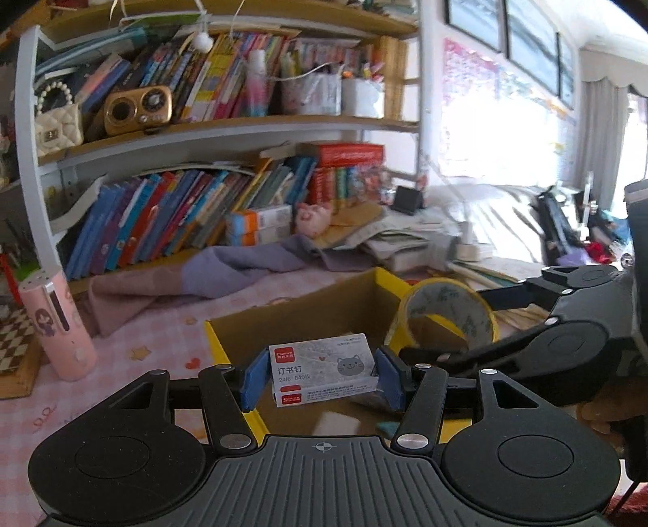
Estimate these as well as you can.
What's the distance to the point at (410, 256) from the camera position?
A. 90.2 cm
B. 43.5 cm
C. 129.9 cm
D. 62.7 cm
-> D
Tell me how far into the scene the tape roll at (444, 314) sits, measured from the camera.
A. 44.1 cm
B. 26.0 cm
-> B
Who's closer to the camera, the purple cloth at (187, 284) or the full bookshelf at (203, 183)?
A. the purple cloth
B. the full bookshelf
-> A
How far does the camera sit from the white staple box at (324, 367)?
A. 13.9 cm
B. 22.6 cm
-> A
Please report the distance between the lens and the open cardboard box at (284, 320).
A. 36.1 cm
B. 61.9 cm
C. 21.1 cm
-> A
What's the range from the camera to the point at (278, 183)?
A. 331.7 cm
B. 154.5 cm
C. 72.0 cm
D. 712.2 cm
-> C
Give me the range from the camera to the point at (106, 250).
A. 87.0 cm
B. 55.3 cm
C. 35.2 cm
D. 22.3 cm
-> B
